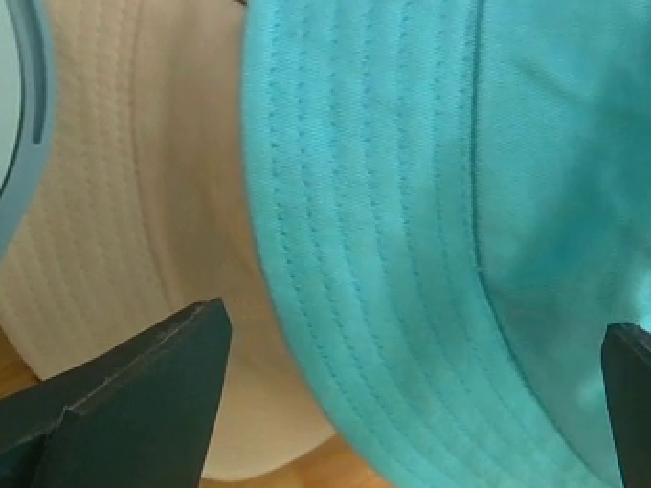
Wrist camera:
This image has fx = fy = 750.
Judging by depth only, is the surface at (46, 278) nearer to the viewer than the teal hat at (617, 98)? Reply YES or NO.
NO
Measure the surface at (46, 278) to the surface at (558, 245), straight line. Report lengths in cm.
About 13.6 cm
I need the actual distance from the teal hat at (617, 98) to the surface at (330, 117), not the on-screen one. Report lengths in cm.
About 6.2 cm
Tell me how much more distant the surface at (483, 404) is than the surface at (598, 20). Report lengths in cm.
About 2.7 cm
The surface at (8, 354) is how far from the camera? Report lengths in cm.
About 29.4 cm
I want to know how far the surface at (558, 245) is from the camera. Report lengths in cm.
About 16.0 cm
